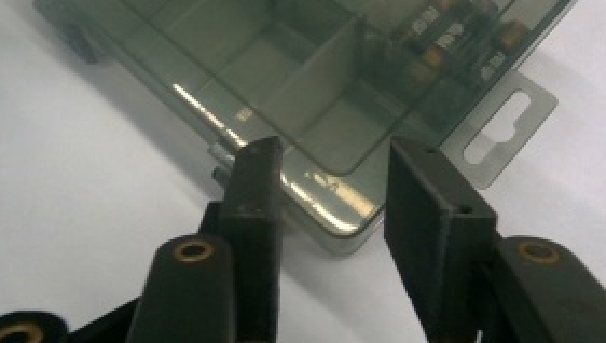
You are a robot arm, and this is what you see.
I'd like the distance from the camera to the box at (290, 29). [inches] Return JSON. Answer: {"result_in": 8.3}
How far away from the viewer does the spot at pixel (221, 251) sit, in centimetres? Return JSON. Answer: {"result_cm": 7.1}
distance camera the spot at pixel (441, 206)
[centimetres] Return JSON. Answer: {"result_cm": 7.8}
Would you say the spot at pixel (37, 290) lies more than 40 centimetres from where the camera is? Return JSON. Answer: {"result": false}
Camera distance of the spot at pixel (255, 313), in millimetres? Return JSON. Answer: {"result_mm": 78}
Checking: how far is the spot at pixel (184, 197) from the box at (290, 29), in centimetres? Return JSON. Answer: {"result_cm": 8.9}
